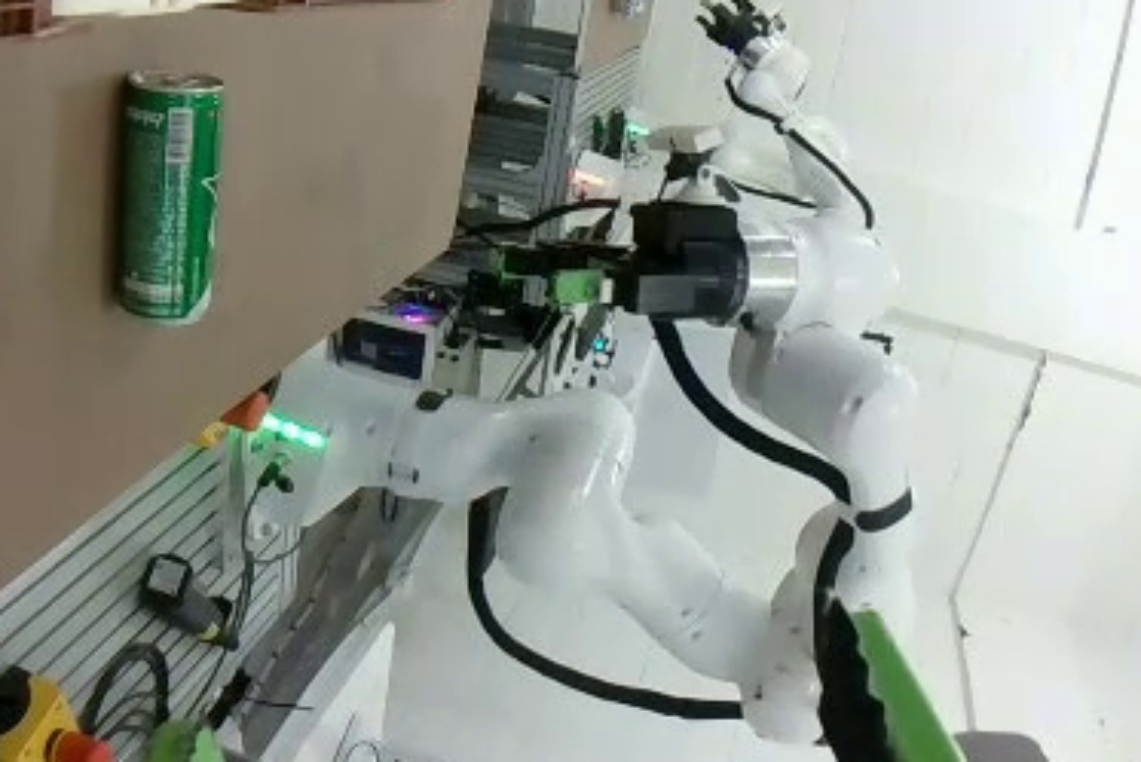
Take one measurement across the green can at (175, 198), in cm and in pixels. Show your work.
Real size ~ 5.4 cm
Edges: (117, 196), (215, 201)
Size in the image = sqrt((215 - 117)**2 + (201 - 196)**2) = 98 px
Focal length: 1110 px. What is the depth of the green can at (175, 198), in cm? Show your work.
Depth = focal length * real size / size in the image = 1110 * 5.4 / 98 = 61.2 cm
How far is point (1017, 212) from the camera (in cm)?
402.8
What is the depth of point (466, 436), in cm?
111.8
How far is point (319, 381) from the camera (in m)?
1.16
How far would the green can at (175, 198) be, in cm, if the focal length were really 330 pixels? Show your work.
Depth = focal length * real size / size in the image = 330 * 5.4 / 98 = 18.2 cm
